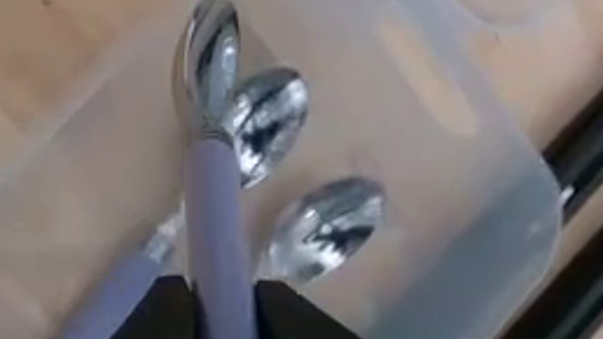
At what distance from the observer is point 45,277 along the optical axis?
25.0cm

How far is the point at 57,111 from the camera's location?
248mm

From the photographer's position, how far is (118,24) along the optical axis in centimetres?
25.7

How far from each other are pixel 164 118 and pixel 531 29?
6.99 inches

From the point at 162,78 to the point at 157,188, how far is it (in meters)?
0.039

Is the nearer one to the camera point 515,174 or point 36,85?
point 36,85

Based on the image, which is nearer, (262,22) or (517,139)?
(262,22)

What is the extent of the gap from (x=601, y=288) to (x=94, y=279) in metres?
0.234

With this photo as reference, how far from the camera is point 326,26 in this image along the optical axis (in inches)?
11.86

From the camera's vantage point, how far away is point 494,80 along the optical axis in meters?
0.349

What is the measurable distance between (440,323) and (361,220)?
0.070m

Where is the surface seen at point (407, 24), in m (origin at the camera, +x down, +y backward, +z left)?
(-0.059, -0.322, -0.041)

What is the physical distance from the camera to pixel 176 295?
9.7cm

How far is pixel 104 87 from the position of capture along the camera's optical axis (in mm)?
256

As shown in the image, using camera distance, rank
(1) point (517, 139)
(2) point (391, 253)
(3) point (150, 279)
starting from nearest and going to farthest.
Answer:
(3) point (150, 279)
(2) point (391, 253)
(1) point (517, 139)

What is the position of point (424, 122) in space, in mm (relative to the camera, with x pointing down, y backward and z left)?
(-19, -331, -49)

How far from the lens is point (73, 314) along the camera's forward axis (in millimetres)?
256

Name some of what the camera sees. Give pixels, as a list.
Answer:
- clear container (482,258)
- silver spoon (209,153)
